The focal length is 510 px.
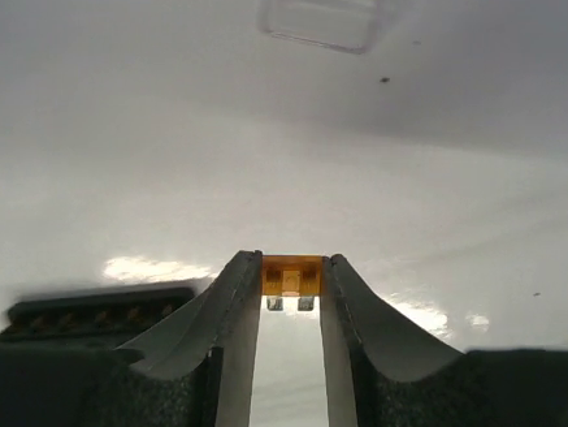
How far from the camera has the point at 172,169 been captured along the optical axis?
0.208 meters

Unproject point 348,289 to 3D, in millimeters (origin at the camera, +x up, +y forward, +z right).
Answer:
(-16, 110, 14)

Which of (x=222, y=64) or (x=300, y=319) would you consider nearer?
(x=222, y=64)

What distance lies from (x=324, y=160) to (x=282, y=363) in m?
0.095

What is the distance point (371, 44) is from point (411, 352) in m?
0.129

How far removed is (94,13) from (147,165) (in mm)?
61

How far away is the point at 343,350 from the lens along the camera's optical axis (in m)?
0.081

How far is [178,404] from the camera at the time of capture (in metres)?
0.048

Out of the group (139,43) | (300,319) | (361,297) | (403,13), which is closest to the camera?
(361,297)

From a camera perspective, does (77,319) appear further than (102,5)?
Yes

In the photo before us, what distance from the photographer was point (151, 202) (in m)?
0.214

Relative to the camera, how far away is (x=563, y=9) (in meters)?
0.163

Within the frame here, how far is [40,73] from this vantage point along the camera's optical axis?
0.205 m

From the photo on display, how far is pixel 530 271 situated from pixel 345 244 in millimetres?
73

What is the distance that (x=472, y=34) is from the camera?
0.171 metres

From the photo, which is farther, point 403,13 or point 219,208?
point 219,208

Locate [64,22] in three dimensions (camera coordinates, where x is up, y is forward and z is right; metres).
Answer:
(0.073, 0.196, -0.084)

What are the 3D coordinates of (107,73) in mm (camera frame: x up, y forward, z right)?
(55, 200, -69)

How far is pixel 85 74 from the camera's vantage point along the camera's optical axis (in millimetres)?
202

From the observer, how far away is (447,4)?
0.556ft

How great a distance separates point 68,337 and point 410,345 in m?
0.178

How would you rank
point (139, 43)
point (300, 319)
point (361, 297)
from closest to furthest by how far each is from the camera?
point (361, 297), point (139, 43), point (300, 319)

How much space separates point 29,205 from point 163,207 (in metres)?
0.063
